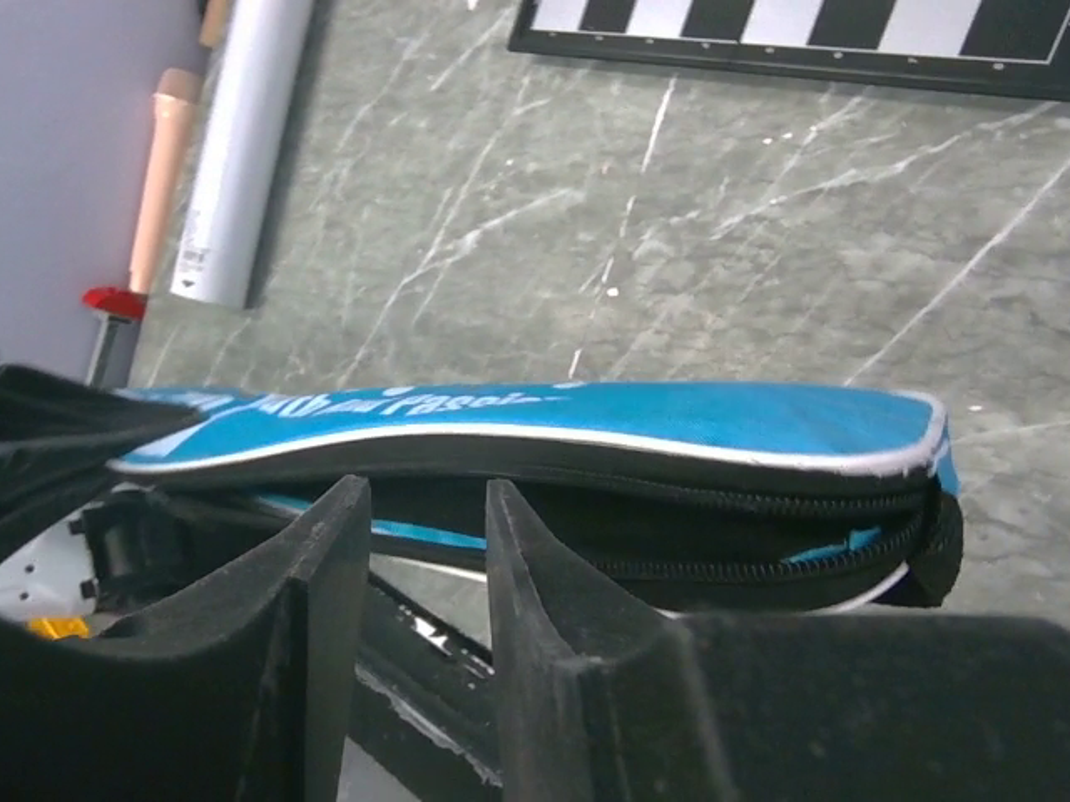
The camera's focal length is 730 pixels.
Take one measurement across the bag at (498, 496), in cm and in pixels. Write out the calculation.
True size ≈ 25.0 cm
Edges: (169, 496), (955, 496)
Apparent size = 955 − 169 = 786 px
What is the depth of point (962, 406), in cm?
35.0
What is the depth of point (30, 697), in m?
0.036
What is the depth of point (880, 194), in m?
0.376
